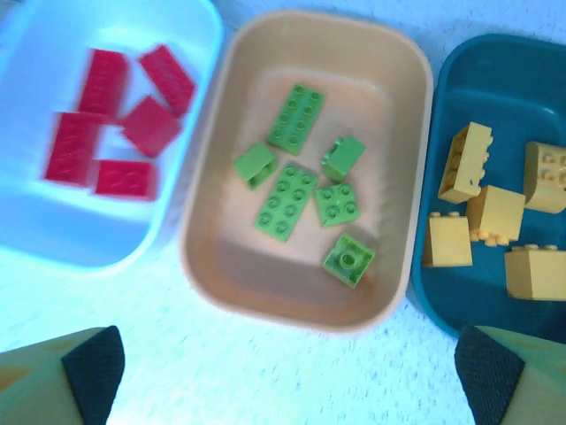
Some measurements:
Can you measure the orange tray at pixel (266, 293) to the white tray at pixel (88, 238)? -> That's roughly 16.5 centimeters.
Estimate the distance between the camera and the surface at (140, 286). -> Roughly 30.1 centimeters.
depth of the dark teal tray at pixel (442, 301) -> Looks like 29.7 centimeters.
